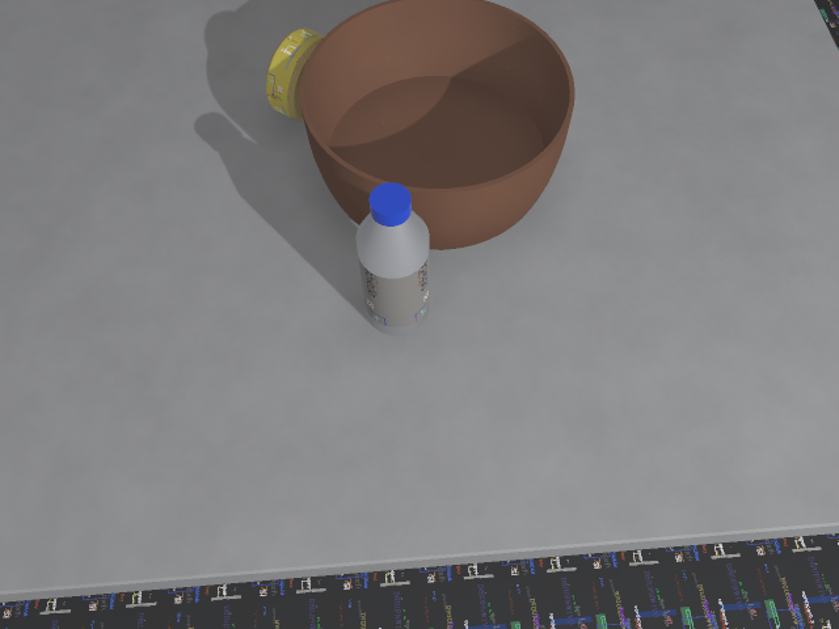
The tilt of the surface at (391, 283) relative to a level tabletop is 90°.
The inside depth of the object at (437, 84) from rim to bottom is 9.0 centimetres.
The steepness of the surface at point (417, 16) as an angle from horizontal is 89°.
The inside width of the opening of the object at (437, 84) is 23.3 centimetres.
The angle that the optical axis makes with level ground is 60°.
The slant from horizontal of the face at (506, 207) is 85°.
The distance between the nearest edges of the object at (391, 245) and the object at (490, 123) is 2.4 centimetres.
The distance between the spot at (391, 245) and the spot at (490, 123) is 27.1 centimetres.
